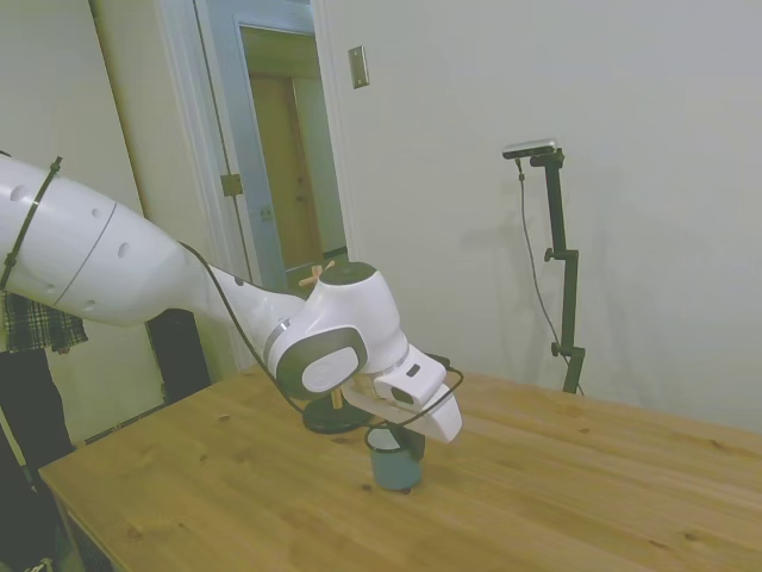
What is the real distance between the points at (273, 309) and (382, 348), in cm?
15.2
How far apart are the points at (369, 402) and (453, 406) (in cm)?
13.9
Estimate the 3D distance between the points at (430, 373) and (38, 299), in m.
0.418
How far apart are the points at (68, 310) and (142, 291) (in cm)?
6.3
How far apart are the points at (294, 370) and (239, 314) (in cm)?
12.7
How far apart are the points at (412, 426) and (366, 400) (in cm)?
8.4
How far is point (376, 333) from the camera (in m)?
0.565
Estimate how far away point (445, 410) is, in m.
0.594
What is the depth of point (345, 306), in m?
0.542
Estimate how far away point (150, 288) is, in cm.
42.3
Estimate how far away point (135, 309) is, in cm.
42.3
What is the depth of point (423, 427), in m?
0.629
